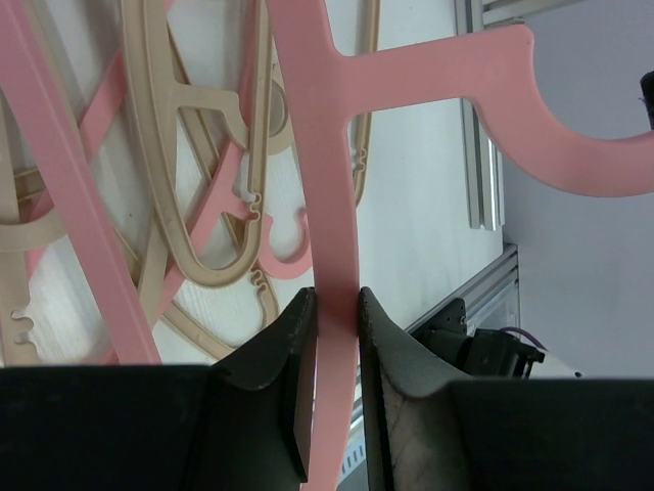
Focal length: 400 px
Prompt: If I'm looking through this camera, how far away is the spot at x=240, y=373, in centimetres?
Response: 7.4 centimetres

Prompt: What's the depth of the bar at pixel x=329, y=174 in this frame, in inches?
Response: 4.8 inches

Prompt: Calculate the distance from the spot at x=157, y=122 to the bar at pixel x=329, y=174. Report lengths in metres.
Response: 0.201 metres

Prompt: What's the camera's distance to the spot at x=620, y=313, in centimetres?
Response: 67.6 centimetres

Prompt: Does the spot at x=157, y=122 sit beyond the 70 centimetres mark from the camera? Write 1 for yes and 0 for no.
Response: 0

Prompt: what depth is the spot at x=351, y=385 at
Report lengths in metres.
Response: 0.152 metres

